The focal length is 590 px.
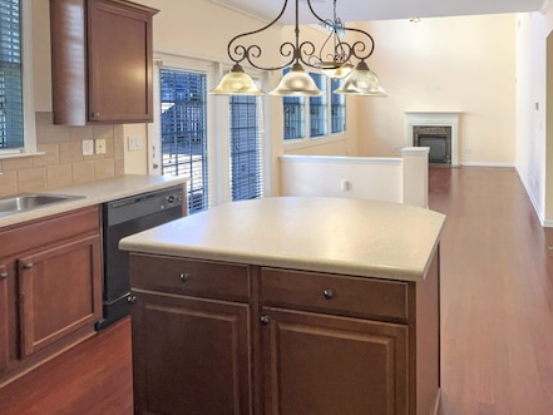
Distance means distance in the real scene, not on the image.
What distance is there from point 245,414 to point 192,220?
2.80 feet

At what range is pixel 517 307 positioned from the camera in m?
3.93

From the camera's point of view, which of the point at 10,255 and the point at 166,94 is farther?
the point at 166,94

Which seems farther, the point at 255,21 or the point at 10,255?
the point at 255,21

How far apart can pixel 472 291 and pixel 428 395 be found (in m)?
2.21

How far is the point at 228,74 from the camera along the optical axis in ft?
8.02

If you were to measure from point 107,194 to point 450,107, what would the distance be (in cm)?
1164

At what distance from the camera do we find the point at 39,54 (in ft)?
11.4

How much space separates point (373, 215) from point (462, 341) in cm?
122

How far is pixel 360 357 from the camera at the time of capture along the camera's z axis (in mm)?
1921

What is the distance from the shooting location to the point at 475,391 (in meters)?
2.78

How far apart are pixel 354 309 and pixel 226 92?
1056 mm

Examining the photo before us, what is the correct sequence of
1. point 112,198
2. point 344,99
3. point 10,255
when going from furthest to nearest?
1. point 344,99
2. point 112,198
3. point 10,255

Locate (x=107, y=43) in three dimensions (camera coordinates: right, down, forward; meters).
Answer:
(-1.05, -1.02, 3.61)

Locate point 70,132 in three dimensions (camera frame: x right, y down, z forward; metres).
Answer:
(-1.35, -0.49, 3.81)

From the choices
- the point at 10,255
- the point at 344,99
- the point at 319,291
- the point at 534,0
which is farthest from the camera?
the point at 344,99

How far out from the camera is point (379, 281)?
72.9 inches

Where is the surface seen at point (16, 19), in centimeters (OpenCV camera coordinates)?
(-150, -109, 335)

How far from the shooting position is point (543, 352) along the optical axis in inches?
126

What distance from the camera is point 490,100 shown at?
43.6 feet

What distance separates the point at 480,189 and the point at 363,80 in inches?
301

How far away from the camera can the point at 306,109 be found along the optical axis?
9.47 metres

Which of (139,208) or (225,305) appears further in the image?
(139,208)
